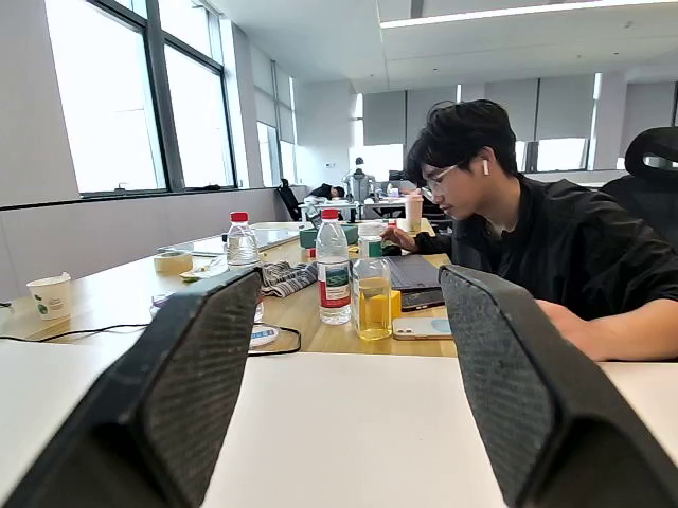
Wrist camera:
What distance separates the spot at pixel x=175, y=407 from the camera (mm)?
approx. 61 mm
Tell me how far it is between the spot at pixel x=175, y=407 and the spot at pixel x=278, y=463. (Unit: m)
approx. 0.30 m
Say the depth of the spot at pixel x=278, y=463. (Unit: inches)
approx. 12 in
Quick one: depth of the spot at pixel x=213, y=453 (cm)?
approx. 7 cm
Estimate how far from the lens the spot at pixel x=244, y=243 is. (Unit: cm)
approx. 63 cm
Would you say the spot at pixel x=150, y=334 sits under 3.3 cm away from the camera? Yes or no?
no
